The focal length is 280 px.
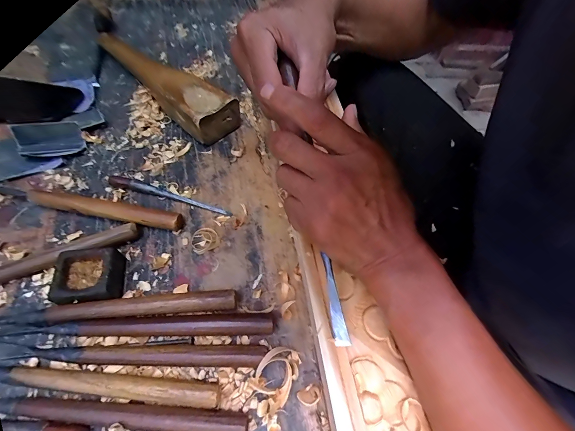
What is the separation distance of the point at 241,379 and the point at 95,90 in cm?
43.8

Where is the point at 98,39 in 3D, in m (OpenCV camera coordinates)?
(-0.310, -0.290, 0.459)

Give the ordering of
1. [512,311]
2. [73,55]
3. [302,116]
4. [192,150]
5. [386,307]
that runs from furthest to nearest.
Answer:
[73,55], [192,150], [512,311], [386,307], [302,116]

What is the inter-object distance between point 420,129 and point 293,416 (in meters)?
0.40

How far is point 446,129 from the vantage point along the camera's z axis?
1.356ft

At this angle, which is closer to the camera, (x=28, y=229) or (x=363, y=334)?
(x=363, y=334)

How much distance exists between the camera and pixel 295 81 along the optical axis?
23.8 centimetres

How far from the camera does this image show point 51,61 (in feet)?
1.44

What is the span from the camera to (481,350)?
186mm

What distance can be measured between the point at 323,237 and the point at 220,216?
0.15 meters

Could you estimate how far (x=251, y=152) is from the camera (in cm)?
36.5

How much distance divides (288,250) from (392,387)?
0.15m

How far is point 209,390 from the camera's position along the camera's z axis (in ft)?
0.71

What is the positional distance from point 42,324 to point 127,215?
115 mm

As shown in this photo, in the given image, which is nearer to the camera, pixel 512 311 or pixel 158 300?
pixel 158 300

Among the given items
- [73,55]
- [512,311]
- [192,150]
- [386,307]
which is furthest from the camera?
[73,55]

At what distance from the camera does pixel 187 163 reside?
348mm

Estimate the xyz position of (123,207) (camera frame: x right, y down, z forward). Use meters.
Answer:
(-0.172, -0.008, 0.292)

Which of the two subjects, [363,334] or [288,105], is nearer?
[288,105]

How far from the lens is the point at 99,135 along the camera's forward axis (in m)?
0.36

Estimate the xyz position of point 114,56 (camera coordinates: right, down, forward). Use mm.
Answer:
(-276, -255, 446)

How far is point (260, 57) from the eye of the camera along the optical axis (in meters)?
0.21

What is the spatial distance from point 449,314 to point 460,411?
58 millimetres
